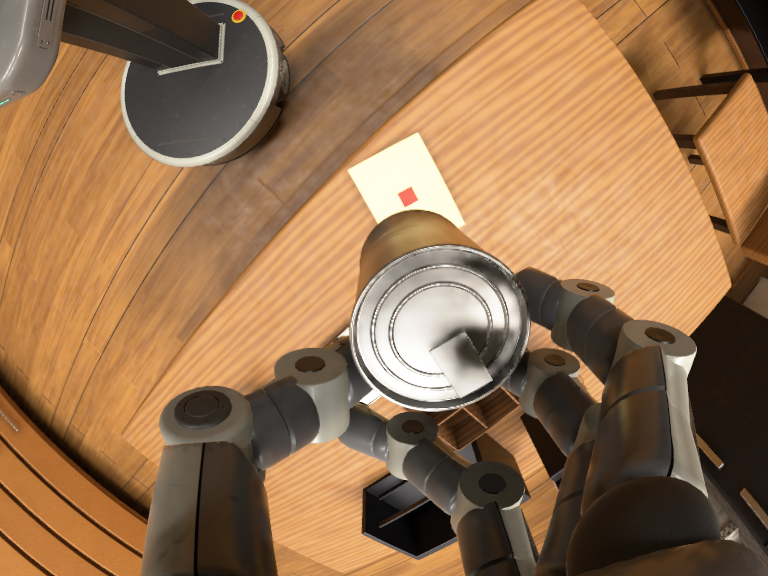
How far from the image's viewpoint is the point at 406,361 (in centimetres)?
12.7

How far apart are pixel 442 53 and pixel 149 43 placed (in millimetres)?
984

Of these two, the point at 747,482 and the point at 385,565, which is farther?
the point at 385,565

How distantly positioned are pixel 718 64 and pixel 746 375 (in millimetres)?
1535

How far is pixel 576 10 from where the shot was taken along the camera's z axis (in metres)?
0.45

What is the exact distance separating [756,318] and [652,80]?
1.23 meters

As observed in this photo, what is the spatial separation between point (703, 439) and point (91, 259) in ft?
9.43

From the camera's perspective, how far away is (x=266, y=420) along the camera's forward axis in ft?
0.33

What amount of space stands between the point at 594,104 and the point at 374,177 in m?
0.40

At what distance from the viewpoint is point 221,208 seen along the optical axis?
4.436 ft

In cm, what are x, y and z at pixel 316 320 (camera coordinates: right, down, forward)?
(-11.4, 5.5, 62.4)

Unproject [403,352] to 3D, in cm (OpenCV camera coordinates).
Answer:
(0.7, 2.2, 12.6)

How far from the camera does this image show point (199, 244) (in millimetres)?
1397

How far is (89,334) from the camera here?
153.0 cm

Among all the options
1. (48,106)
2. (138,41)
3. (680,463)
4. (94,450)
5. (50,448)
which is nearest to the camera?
(680,463)

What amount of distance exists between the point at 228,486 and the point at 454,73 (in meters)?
0.58

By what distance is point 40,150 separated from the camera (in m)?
1.20

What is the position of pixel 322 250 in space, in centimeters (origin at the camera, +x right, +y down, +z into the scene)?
(-9.7, -5.9, 58.4)

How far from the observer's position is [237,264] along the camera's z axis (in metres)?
1.43

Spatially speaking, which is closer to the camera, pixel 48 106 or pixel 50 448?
pixel 48 106

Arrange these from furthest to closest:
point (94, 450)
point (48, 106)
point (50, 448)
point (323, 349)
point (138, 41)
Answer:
point (94, 450) > point (50, 448) > point (48, 106) > point (138, 41) > point (323, 349)

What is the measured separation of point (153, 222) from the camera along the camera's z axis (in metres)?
1.36

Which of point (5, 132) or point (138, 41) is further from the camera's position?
point (5, 132)
